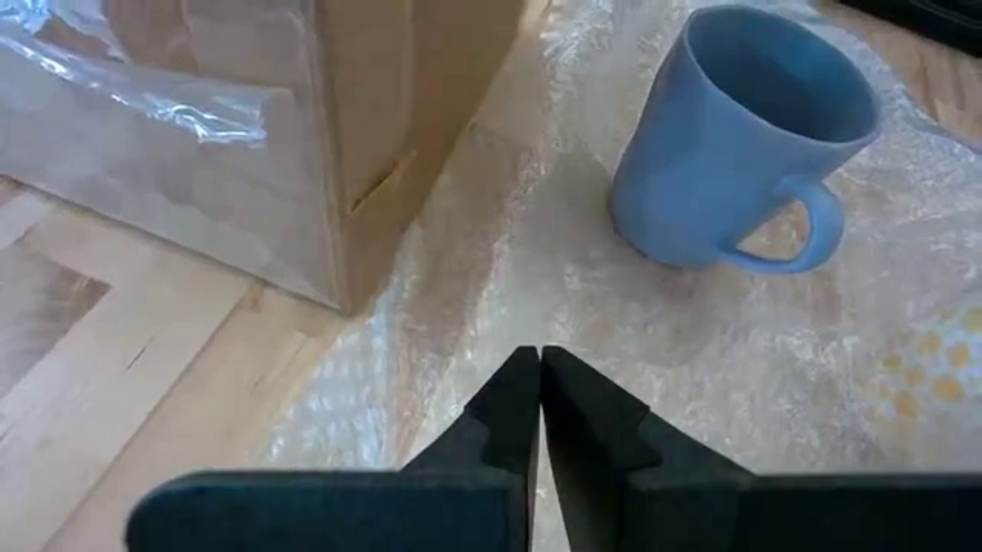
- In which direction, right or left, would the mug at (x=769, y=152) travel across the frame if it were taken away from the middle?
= right
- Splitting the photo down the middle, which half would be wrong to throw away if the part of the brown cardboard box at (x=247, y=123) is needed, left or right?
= left
